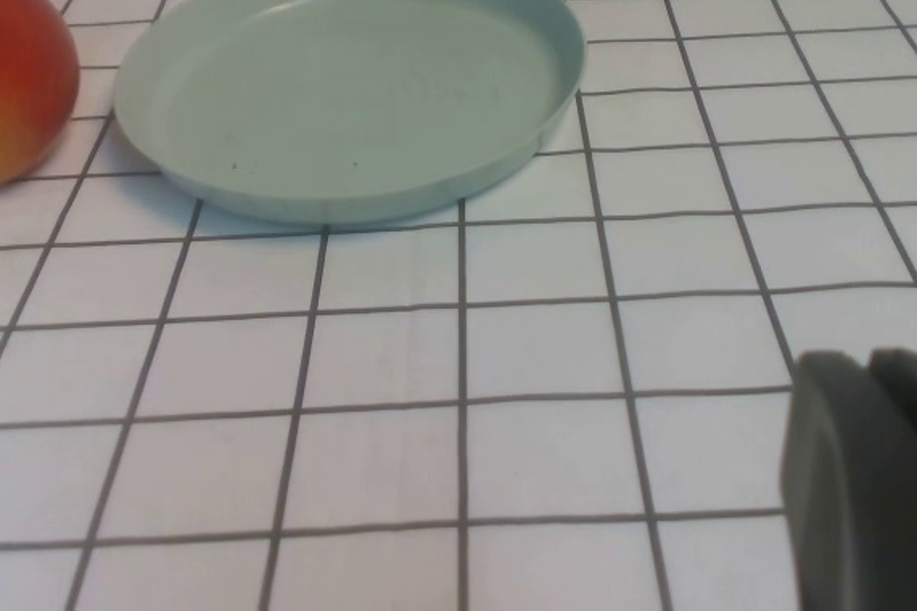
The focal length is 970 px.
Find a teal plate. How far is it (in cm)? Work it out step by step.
Position in the image: (346, 79)
Endpoints: (120, 127), (584, 50)
Apparent span = √((584 - 120)² + (127 - 50)²) = 470 px
True span ≈ 19.2 cm
Depth = focal length · true span / apparent span = 970 · 19.2 / 470 = 39.6 cm
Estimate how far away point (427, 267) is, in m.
0.34
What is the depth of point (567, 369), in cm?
30.7
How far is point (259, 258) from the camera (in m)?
0.35
